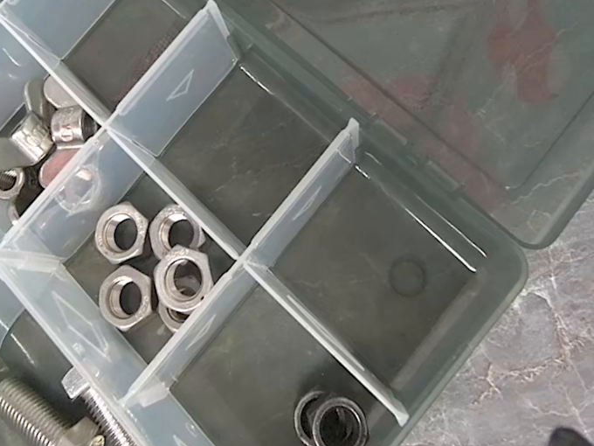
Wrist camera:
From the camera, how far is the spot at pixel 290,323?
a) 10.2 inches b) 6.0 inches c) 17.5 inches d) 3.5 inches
a

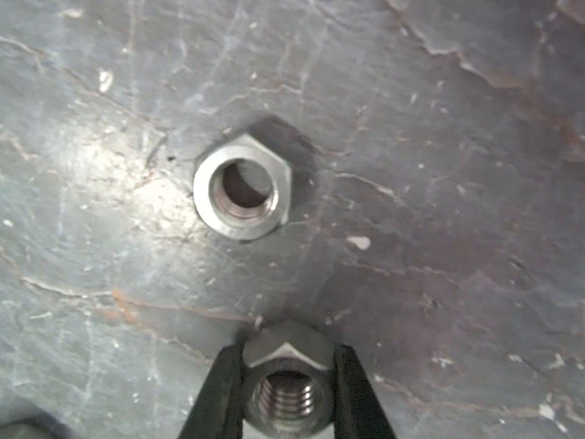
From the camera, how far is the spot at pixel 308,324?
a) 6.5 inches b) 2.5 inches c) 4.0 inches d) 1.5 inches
c

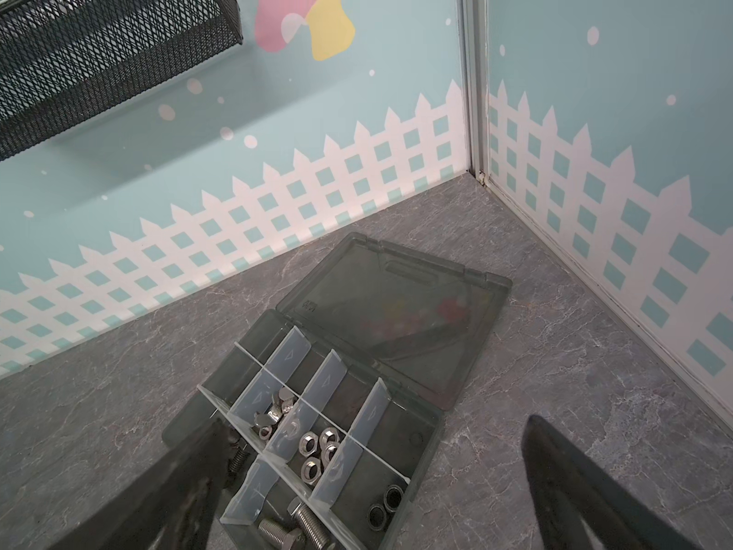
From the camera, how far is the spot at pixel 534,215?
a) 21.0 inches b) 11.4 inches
a

